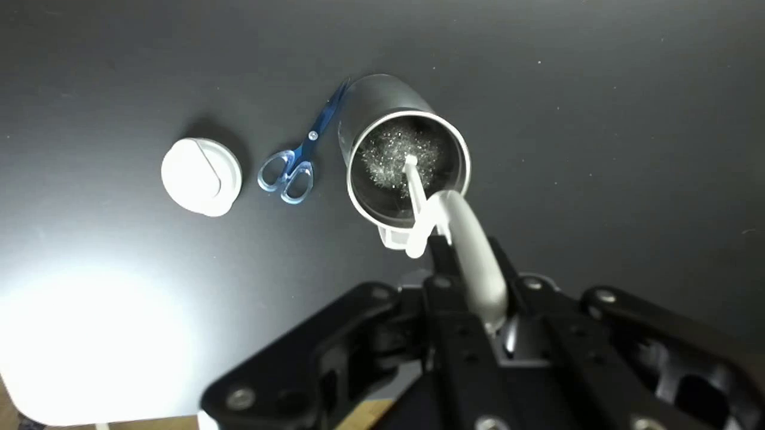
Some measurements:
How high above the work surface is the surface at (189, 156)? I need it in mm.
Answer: 17
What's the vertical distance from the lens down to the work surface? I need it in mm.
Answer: 510
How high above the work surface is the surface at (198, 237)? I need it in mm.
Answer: 0
